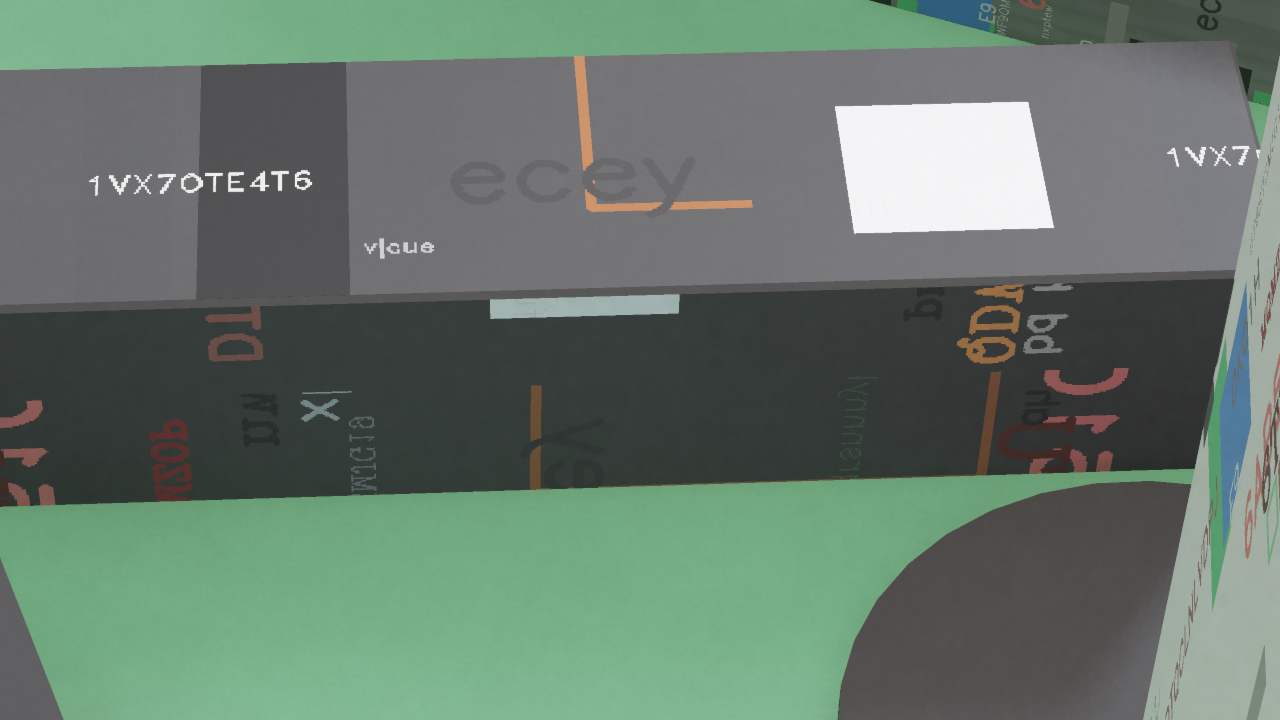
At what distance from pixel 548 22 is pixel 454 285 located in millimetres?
105

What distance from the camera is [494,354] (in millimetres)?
486

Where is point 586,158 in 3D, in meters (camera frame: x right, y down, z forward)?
(-0.007, -0.027, 0.496)

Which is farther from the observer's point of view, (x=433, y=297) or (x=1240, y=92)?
(x=1240, y=92)

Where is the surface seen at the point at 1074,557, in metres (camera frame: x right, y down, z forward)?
(0.059, 0.027, 0.496)

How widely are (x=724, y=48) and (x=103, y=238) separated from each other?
0.125 m

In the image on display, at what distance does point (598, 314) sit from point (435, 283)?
0.071 feet

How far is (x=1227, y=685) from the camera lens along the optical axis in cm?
30.2

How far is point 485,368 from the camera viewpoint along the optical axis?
48.7 cm

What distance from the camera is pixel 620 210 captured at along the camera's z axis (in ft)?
1.604

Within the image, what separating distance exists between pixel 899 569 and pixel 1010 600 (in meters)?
0.017

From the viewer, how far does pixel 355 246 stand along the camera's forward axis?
483mm

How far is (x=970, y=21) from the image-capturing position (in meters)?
0.573

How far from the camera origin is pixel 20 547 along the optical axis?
0.497 metres

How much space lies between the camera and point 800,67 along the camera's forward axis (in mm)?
509

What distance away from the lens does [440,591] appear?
494 millimetres

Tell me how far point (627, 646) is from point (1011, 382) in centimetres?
6.3

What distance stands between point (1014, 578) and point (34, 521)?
13.3 centimetres

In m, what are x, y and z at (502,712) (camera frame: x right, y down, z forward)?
(-0.018, 0.046, 0.480)
